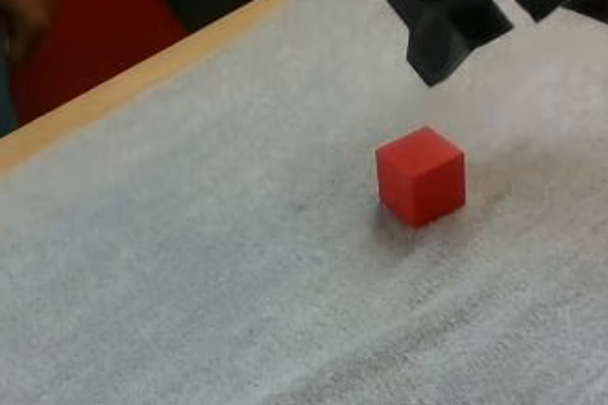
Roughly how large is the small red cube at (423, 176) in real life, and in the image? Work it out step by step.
Physical size ≈ 5.3 cm
Edge pixels: (381, 196), (465, 157)
Size in pixels = sqrt((465 - 381)^2 + (196 - 157)^2) = 93 px
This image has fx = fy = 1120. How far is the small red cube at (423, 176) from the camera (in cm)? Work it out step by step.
Distance from the camera = focal length * physical size / size in pixels = 1120 * 5.3 / 93 = 63.8 cm
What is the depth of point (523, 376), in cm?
55.2
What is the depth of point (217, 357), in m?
0.590
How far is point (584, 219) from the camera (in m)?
0.621
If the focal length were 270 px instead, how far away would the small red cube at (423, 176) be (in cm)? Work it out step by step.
Distance from the camera = focal length * physical size / size in pixels = 270 * 5.3 / 93 = 15.4 cm
